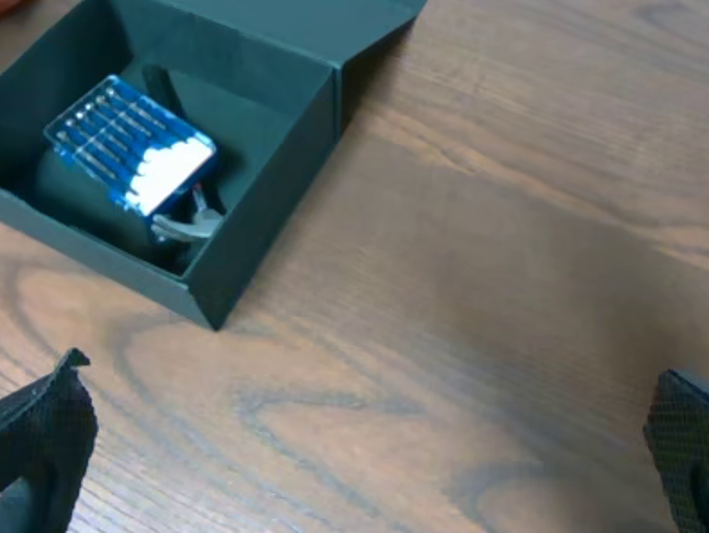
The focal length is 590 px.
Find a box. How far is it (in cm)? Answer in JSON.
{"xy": [252, 18], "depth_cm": 43.4}
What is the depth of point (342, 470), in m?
0.34
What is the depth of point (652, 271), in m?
0.42
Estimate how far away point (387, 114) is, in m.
0.48
